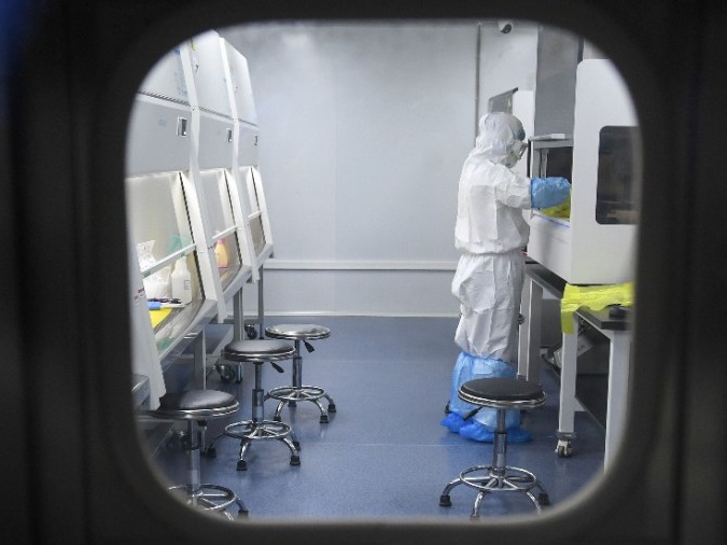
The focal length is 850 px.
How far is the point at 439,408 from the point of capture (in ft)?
15.3

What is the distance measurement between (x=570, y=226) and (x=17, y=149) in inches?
104

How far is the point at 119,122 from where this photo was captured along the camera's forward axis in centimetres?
119

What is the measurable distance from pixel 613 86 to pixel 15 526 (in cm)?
284

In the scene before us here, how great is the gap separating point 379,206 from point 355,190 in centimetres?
23

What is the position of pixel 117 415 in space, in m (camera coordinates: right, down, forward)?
(-0.35, 0.21, 1.24)

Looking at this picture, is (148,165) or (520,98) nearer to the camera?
(148,165)

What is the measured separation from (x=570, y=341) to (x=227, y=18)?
9.35 feet

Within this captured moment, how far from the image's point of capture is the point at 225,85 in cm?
434

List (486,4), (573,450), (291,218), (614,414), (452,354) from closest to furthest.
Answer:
(486,4)
(614,414)
(573,450)
(452,354)
(291,218)

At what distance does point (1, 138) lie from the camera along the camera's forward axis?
1150mm

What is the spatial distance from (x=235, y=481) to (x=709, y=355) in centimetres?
282

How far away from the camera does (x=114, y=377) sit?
1.23 meters

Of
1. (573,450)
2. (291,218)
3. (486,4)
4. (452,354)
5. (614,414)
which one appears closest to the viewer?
(486,4)

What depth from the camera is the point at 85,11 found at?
1172 mm

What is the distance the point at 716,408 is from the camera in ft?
3.95

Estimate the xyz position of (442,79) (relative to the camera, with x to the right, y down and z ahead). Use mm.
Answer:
(611, -1501, 6614)

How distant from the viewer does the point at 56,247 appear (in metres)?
1.19

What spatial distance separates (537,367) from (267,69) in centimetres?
337

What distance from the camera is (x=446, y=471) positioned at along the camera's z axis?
3779 millimetres

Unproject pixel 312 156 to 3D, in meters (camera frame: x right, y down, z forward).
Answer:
(-0.40, -0.92, 6.80)

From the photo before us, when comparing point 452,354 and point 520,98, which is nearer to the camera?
point 520,98

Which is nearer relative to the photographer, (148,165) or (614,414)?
(148,165)
